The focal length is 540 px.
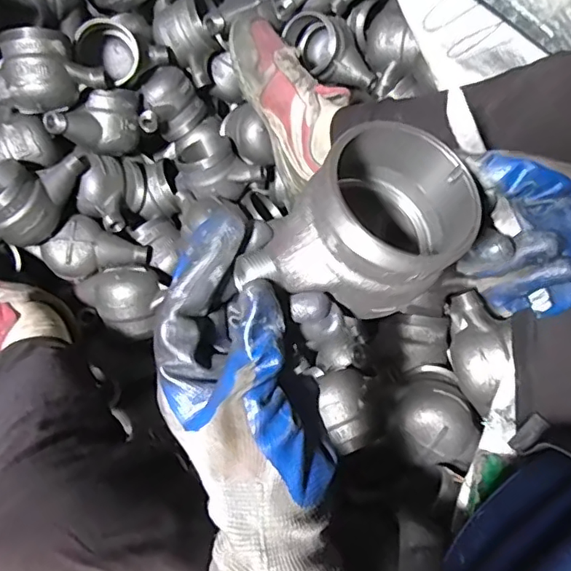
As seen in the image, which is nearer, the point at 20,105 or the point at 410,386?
the point at 410,386

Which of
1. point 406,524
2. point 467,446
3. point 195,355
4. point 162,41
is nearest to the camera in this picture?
point 195,355

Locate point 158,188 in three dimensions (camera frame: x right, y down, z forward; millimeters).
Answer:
(-171, -131, 730)

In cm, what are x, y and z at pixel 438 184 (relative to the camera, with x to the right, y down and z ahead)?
(7.9, -5.2, 28.1)

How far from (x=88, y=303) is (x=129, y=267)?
0.067 m

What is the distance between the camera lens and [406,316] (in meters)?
0.585

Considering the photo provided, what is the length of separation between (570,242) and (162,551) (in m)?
0.279

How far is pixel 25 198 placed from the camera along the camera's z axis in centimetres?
61.1

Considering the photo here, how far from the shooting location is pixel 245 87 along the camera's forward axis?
66.8cm

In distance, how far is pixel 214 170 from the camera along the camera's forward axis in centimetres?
71.2

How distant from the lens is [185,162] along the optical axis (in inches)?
28.73

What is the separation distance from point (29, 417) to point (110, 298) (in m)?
0.285

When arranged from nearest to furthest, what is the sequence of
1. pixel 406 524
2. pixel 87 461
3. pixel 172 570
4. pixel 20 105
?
pixel 172 570 → pixel 87 461 → pixel 406 524 → pixel 20 105

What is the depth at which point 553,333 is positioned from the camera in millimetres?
388

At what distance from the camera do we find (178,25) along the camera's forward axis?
711 mm

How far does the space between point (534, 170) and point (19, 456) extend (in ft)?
1.093

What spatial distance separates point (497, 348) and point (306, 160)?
32.5 cm

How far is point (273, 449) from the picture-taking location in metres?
0.236

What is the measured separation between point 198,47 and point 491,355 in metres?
0.542

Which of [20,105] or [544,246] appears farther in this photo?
[20,105]

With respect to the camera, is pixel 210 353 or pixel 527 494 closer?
pixel 210 353

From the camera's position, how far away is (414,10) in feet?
1.765

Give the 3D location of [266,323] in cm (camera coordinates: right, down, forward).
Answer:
(-0.8, 1.7, 24.3)
